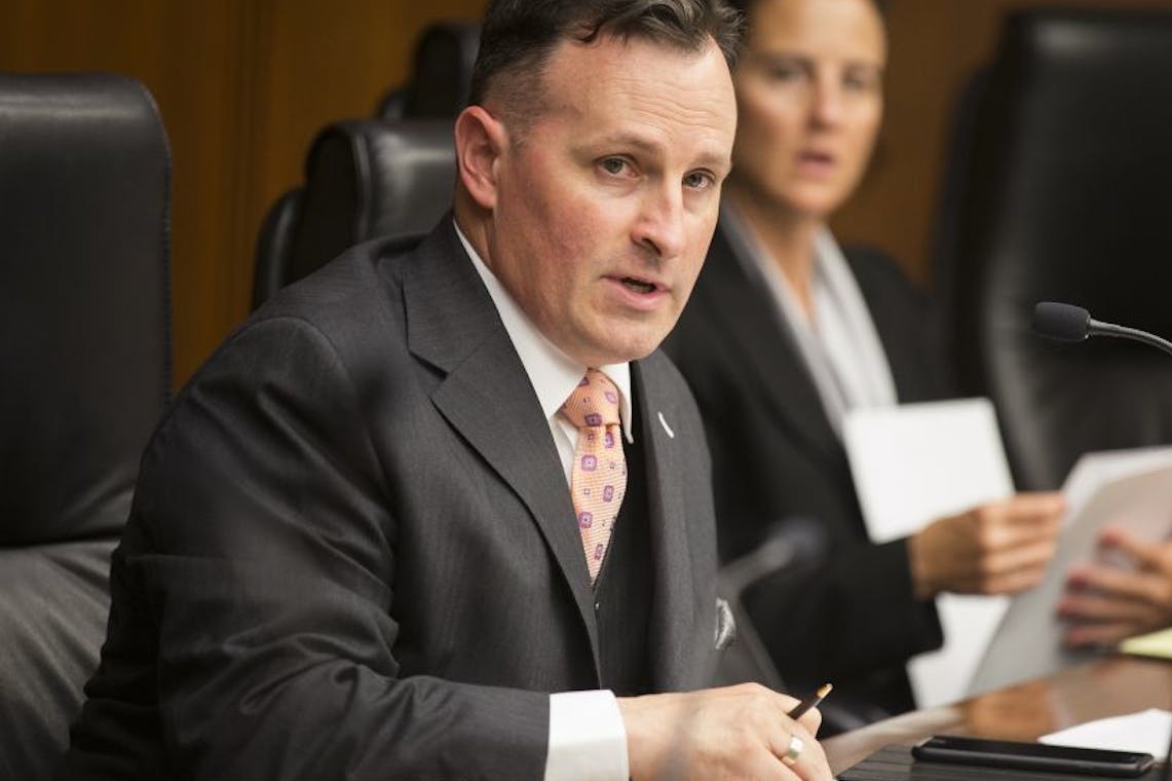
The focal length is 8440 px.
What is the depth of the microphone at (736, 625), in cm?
545.2
